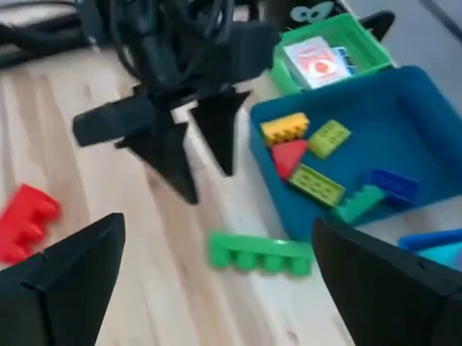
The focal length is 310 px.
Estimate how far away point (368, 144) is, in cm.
44.8
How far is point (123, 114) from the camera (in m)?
0.187
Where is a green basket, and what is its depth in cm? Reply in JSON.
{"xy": [342, 32], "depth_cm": 49.7}
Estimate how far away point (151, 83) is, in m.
0.228
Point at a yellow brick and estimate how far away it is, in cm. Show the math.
Pixel: (284, 129)
Edges: (282, 118), (289, 140)
Size in the image = √((289 - 282)² + (140 - 118)²) = 23 px
True size ≈ 3.2 cm
Distance = focal length · true size / size in the image = 310 · 3.2 / 23 = 43.1 cm
